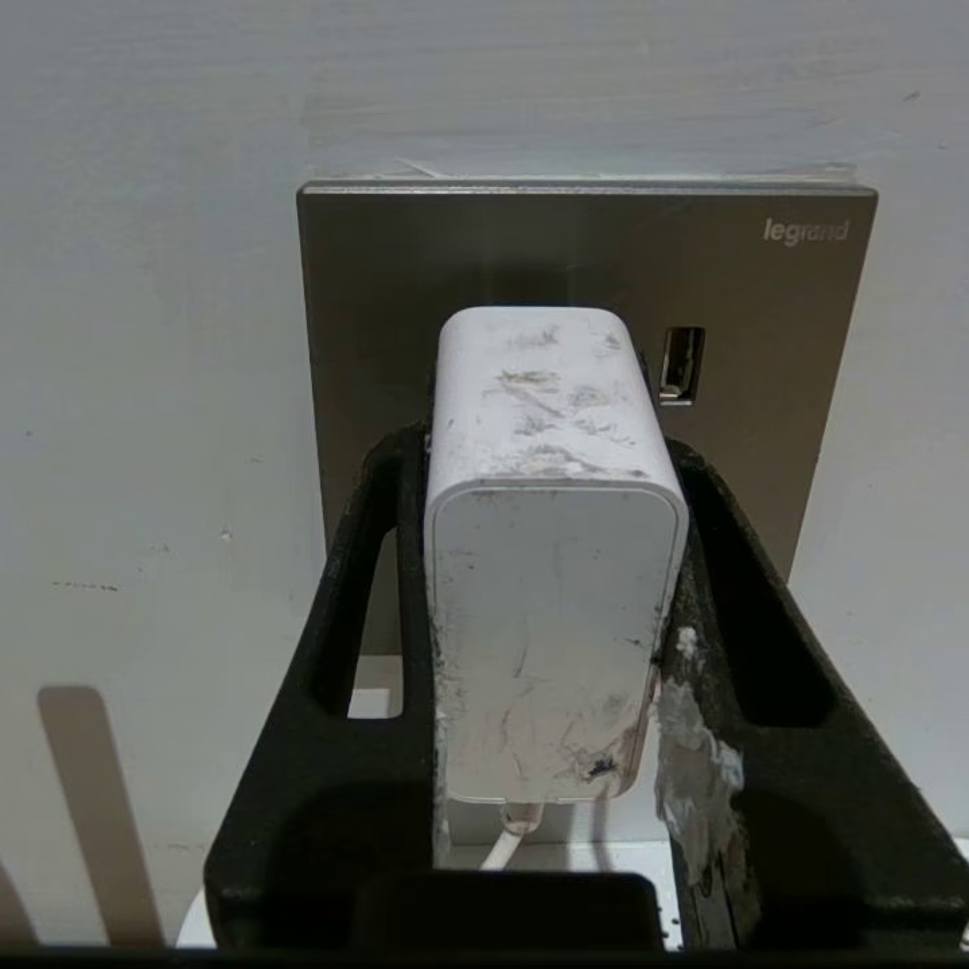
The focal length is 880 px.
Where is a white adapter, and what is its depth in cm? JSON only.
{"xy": [553, 539], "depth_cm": 9.8}
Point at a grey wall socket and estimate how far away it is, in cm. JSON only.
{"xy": [580, 256], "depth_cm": 13.6}
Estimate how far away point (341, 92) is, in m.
0.134
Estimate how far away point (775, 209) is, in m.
0.133
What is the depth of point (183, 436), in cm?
15.9
